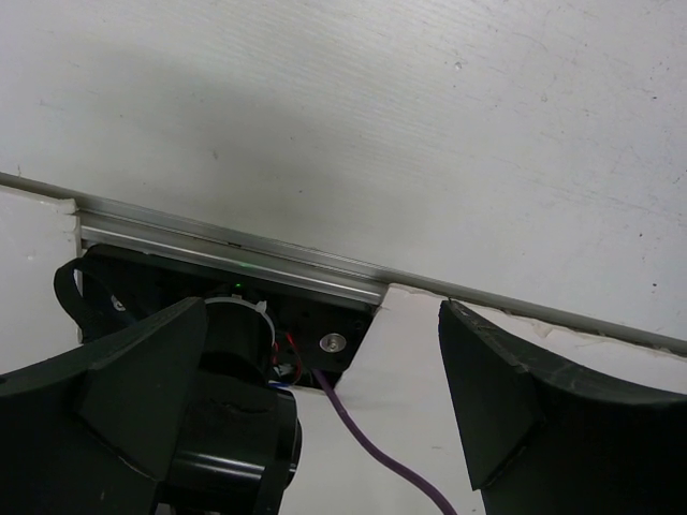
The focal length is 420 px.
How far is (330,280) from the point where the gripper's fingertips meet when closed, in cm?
15.1

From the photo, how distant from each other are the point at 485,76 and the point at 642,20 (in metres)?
0.08

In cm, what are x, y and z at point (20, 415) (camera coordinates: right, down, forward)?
(-4.8, 2.4, 6.4)

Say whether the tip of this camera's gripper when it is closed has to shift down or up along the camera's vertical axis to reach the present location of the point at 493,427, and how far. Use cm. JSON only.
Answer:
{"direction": "down", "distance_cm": 2.2}

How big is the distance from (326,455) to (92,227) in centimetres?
31.0

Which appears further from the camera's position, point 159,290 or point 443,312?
point 159,290

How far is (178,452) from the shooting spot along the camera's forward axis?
6.97 inches

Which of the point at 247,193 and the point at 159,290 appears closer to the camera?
the point at 247,193

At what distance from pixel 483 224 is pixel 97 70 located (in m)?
0.24

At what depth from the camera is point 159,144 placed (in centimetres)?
23.7

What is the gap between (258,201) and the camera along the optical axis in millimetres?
261

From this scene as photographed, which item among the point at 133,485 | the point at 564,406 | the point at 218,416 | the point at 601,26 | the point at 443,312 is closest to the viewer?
the point at 564,406

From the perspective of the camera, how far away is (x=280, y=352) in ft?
1.07

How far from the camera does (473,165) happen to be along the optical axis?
254 millimetres

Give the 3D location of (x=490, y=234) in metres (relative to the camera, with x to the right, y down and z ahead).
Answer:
(0.104, -0.018, 0.283)

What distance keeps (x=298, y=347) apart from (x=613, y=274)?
0.24m

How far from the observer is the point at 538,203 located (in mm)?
271

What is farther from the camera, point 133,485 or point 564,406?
point 133,485

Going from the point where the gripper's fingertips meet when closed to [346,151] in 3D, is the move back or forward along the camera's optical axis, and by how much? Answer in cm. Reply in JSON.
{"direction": "forward", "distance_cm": 9.6}

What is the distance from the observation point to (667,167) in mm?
261

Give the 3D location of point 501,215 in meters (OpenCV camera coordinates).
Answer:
(0.109, -0.030, 0.275)

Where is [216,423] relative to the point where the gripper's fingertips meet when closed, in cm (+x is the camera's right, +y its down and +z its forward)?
(-4.8, 5.5, 3.7)

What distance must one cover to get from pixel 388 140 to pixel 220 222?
11.6 cm

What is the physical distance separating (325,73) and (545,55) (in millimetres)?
116

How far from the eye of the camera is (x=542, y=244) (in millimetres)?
290

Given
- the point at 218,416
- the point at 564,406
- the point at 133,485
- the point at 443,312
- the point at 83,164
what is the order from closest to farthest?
the point at 564,406, the point at 133,485, the point at 443,312, the point at 218,416, the point at 83,164

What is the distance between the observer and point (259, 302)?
289 millimetres
